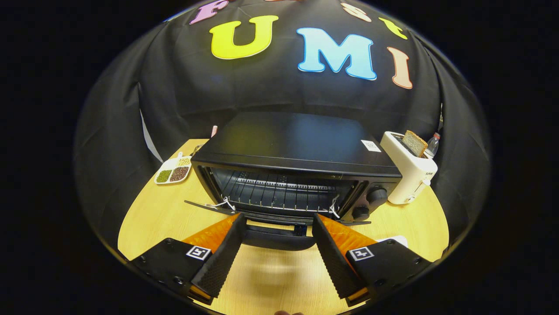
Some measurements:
Which sits further from the lens, the point at (170, 168) or the point at (249, 84)? Answer in a sentence. Given the point at (249, 84) and the point at (170, 168), the farther one from the lens is the point at (249, 84).
Ranking the point at (209, 183) and the small white divided dish at (173, 171) by distance from the camera, which comes out farther? Answer in a sentence. When the point at (209, 183) and the small white divided dish at (173, 171) are compared by camera distance, the farther is the small white divided dish at (173, 171).
Tell me how far it is between the small white divided dish at (173, 171) and the point at (182, 84). Answer in a sentence. The segment joining the small white divided dish at (173, 171) and the point at (182, 84) has a length of 17.5 inches.
